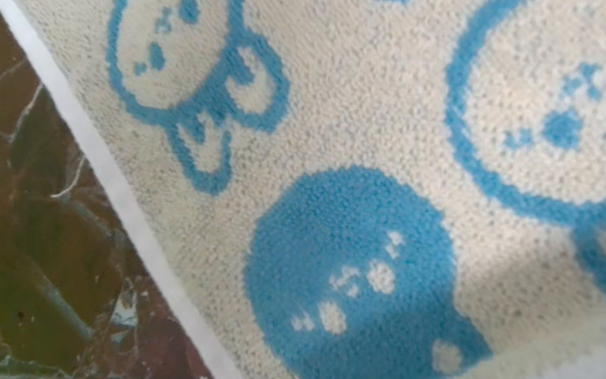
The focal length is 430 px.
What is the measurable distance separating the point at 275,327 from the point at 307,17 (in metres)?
0.070

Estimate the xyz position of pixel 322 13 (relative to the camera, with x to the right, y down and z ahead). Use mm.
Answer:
(5, -38, 102)

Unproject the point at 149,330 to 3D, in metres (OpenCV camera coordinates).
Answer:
(-0.045, 0.040, 0.133)

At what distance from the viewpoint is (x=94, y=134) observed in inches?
5.38

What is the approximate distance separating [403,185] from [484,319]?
3.0 centimetres

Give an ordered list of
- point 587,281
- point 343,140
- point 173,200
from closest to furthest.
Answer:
point 587,281 < point 343,140 < point 173,200

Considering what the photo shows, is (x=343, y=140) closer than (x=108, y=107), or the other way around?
(x=343, y=140)

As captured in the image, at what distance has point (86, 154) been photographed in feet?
0.455

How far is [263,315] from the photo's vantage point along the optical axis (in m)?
0.109

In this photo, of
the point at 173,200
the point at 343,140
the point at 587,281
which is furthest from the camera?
the point at 173,200

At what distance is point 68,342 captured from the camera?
0.486ft

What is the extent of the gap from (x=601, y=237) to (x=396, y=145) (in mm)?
42

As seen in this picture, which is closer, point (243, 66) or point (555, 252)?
point (555, 252)

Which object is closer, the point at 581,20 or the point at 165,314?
the point at 581,20

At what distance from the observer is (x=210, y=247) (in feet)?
0.384

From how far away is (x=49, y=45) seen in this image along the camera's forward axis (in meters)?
0.142

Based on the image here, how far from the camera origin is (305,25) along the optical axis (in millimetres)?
104

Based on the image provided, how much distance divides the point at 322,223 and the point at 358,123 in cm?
2.3

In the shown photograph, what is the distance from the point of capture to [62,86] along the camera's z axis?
0.464 ft

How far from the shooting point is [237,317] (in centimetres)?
11.4

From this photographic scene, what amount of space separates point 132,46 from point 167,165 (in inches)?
1.32

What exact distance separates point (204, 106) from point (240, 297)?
0.156ft

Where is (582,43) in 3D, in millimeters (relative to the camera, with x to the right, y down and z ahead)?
(52, -25, 79)
